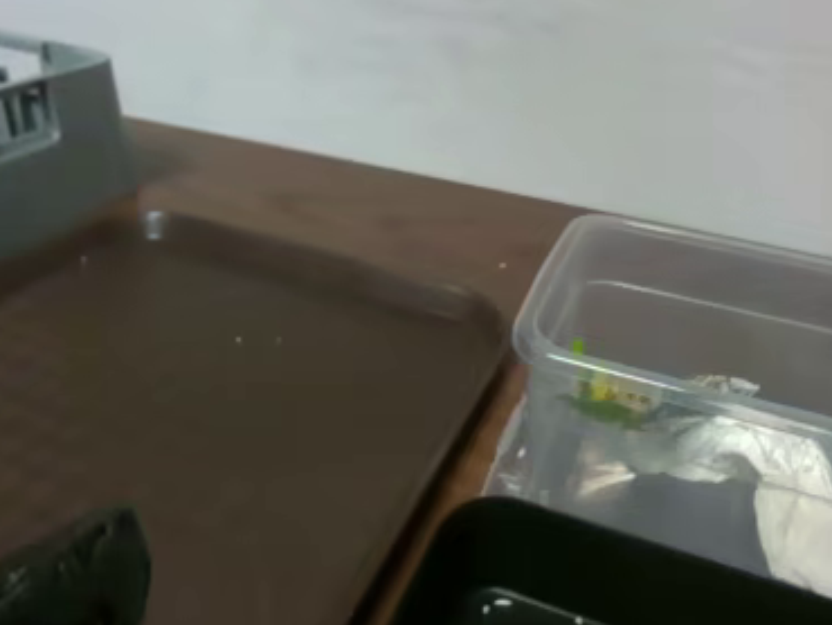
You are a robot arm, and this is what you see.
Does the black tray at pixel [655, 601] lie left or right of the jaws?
right
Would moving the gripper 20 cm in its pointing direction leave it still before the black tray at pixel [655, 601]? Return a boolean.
false
